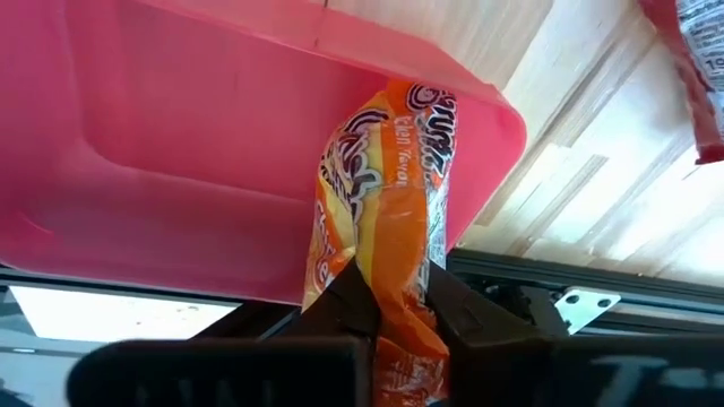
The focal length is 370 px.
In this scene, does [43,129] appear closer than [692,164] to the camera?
Yes

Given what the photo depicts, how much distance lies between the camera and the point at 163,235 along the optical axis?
18.3 cm

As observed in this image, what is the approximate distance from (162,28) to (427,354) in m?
0.17

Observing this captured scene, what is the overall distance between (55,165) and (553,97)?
0.808 feet

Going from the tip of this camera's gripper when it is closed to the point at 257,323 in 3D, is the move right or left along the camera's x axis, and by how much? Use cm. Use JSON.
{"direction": "left", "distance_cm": 6.0}

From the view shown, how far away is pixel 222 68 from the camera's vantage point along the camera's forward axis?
0.552 ft

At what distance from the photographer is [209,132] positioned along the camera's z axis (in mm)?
189

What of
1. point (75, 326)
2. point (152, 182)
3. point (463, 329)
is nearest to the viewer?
point (463, 329)

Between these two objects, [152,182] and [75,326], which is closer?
[152,182]

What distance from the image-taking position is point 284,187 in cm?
21.3

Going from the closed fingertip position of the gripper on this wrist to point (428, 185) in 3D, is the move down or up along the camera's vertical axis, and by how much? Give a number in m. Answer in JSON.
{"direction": "up", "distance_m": 0.022}

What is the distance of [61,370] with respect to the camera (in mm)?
317

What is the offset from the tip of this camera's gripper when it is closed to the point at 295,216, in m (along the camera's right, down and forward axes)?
(-0.047, -0.010, 0.108)

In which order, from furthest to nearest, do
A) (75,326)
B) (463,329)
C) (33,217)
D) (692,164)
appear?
1. (75,326)
2. (692,164)
3. (33,217)
4. (463,329)

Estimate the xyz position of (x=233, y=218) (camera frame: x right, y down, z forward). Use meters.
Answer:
(-0.069, 0.009, 0.203)

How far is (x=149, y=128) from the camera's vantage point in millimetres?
185

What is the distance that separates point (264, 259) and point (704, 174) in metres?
0.27

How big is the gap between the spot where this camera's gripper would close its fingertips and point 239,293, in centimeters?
9.7

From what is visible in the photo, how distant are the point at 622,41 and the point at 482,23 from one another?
0.07 metres

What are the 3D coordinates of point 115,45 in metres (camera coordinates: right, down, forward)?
(-0.106, -0.068, 0.159)

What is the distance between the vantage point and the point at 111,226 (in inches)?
6.95

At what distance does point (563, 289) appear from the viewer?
0.27m

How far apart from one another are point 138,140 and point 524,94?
199 millimetres

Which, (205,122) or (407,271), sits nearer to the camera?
(407,271)

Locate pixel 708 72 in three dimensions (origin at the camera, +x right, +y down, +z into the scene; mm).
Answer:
(149, -55, 155)

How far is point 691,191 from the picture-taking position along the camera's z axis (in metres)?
0.24
